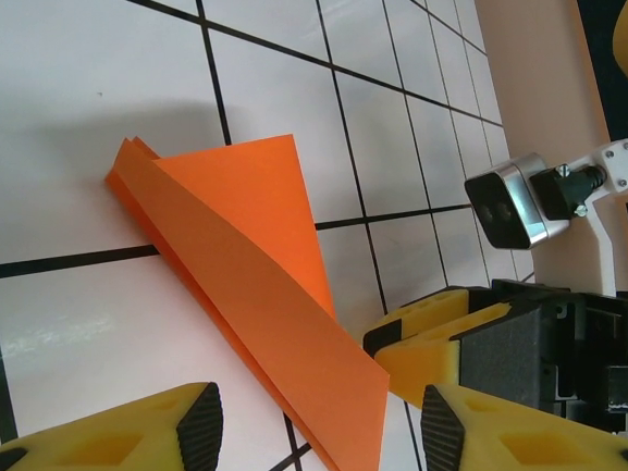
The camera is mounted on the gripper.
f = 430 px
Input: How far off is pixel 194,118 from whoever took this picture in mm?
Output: 182 mm
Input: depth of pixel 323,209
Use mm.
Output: 240 mm
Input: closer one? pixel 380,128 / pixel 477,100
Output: pixel 380,128
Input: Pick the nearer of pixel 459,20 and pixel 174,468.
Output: pixel 174,468
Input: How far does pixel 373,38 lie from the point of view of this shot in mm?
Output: 329 mm
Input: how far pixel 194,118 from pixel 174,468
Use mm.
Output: 147 mm
